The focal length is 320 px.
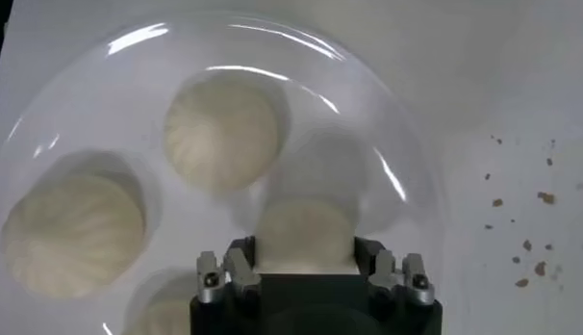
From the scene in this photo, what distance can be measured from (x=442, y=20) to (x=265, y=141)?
18.3 centimetres

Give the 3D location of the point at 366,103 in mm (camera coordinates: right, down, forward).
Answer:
(57, -49, 240)

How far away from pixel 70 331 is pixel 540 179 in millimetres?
380

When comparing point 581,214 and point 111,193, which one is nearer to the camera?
point 111,193

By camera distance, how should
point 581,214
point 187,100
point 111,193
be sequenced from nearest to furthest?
point 111,193, point 187,100, point 581,214

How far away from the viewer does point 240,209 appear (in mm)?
240

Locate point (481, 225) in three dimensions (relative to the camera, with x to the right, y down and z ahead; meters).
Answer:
(0.153, 0.047, 0.252)

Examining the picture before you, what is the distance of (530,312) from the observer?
248mm

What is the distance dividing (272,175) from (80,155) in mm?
143

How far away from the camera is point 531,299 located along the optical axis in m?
0.249

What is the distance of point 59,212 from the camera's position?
18.8cm

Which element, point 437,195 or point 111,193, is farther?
point 437,195

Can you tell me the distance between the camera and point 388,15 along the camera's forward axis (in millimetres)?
264

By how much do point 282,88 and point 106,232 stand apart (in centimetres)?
15.7

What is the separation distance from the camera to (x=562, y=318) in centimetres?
24.9

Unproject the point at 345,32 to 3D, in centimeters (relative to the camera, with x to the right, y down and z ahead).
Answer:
(4.5, -11.2, 26.1)

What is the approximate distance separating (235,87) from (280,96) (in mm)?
35

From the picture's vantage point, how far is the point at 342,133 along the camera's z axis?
245 mm

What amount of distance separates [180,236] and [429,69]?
0.788 ft

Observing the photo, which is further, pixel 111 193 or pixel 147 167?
pixel 147 167

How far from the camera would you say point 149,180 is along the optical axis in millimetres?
237

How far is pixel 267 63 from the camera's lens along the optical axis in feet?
0.782

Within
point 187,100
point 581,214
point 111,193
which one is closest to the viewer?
point 111,193
